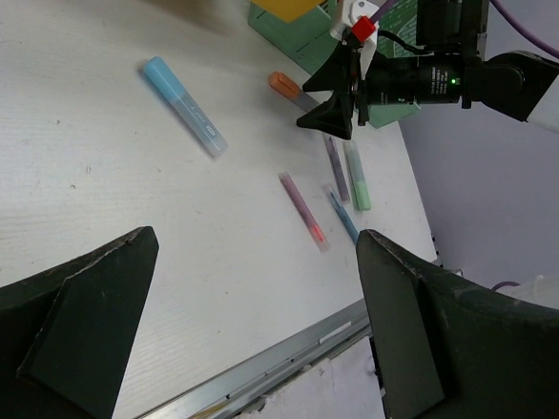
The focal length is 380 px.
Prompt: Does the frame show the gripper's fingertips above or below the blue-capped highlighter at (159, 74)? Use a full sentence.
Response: In the frame, the gripper's fingertips are below the blue-capped highlighter at (159, 74).

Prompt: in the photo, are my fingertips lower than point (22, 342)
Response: No.

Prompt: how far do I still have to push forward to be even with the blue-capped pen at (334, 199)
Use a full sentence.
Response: Along where the gripper points, the separation between its tips and the blue-capped pen at (334, 199) is 25.9 centimetres.

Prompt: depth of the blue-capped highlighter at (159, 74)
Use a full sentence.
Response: The blue-capped highlighter at (159, 74) appears at a camera distance of 36.9 centimetres.

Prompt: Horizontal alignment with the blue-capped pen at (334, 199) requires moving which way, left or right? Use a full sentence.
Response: To line up with the blue-capped pen at (334, 199), the gripper must shift right.

